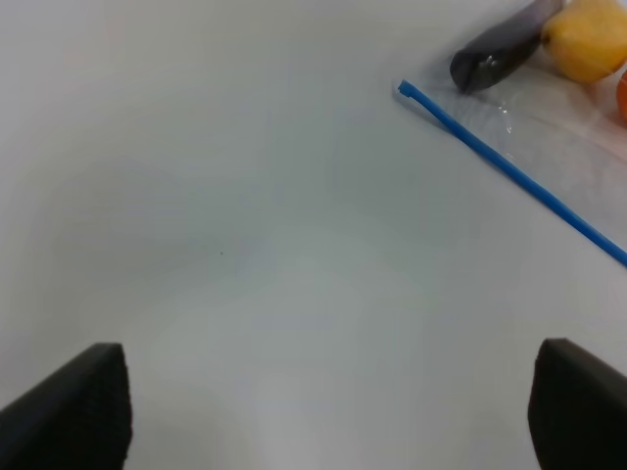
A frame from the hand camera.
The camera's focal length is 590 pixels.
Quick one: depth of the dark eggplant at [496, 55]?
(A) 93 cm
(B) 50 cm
(B) 50 cm
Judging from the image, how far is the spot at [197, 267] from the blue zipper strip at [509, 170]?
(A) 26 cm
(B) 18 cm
(A) 26 cm
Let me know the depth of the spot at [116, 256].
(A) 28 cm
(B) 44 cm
(B) 44 cm
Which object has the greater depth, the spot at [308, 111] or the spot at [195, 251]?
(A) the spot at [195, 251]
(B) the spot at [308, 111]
(B) the spot at [308, 111]
